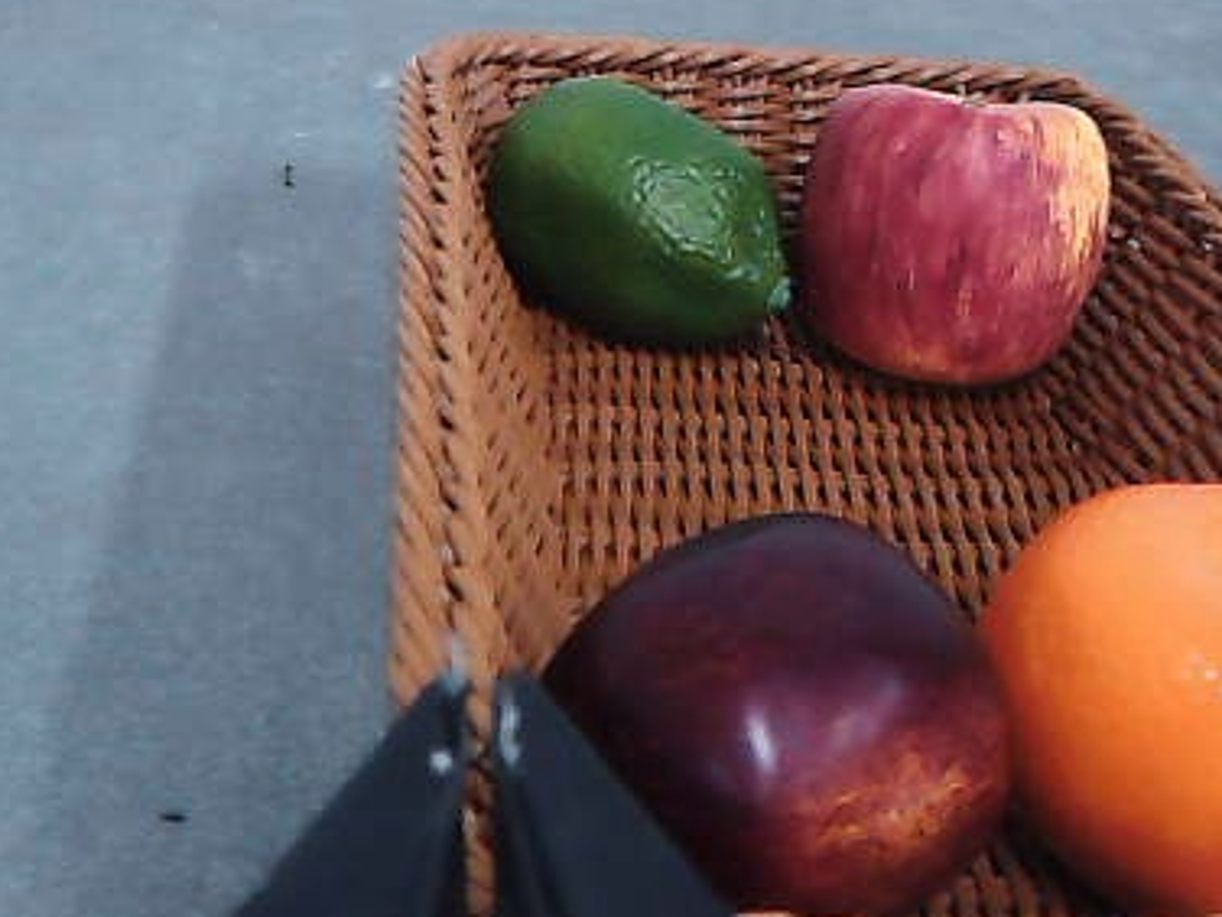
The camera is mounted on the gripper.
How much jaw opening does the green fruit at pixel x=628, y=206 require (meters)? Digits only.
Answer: 0.080
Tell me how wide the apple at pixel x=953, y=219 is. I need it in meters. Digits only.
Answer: 0.068
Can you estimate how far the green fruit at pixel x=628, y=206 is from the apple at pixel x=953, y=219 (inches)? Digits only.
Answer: 2.9
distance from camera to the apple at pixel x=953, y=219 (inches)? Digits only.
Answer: 13.0
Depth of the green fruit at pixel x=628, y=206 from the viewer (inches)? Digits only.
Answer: 13.7
